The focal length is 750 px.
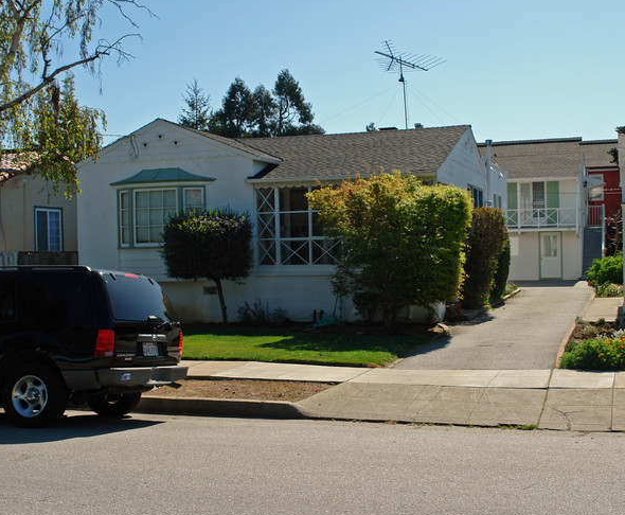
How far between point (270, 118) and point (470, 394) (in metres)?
50.4

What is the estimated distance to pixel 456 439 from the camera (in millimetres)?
8059

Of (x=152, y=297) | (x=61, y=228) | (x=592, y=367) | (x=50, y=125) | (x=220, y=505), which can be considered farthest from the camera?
(x=61, y=228)

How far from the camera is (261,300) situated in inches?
752

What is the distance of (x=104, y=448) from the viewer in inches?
301

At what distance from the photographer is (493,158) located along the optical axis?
32.2m

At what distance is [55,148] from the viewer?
1438cm

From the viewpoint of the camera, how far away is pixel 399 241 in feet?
50.6

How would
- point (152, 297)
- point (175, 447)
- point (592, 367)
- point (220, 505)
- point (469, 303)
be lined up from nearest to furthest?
point (220, 505)
point (175, 447)
point (152, 297)
point (592, 367)
point (469, 303)

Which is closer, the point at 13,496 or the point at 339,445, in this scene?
the point at 13,496

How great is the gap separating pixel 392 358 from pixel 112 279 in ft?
19.3

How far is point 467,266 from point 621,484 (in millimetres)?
13399

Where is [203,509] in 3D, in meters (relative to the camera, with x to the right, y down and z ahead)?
(-0.79, 1.84, 5.53)

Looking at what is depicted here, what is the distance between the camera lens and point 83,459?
7122mm

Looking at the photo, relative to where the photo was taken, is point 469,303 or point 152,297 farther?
point 469,303

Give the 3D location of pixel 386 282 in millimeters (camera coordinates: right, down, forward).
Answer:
(1525, 515, 15589)

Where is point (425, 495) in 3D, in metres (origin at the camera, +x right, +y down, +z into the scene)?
(0.87, 1.82, 5.78)

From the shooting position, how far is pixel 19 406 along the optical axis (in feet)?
28.8

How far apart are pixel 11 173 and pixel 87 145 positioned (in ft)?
28.0

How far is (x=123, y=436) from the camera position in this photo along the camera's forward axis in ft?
27.5

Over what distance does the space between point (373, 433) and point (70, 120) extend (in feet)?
31.1

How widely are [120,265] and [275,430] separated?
12272 millimetres

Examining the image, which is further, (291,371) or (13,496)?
(291,371)
